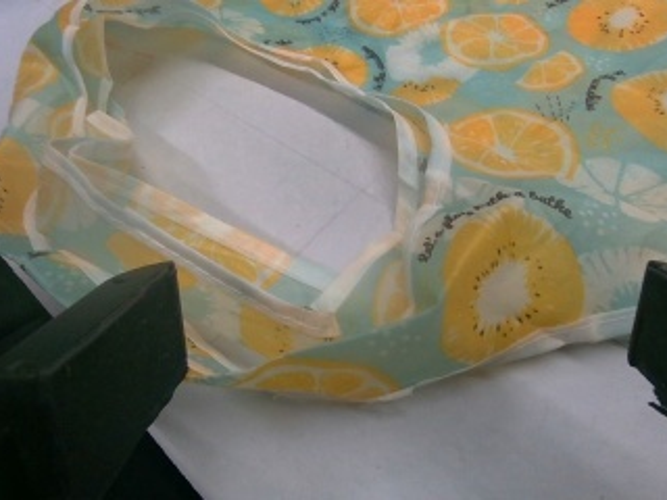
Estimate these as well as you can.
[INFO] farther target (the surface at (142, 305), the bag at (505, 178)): The bag at (505, 178)
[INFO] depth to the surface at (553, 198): 125 millimeters
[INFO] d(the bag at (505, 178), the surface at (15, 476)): 145 millimeters
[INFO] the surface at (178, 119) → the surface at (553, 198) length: 170 millimeters
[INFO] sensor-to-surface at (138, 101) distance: 228 millimeters
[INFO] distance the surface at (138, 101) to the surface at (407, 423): 197 millimeters
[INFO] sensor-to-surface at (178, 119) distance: 217 millimeters
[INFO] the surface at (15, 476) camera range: 58 millimeters
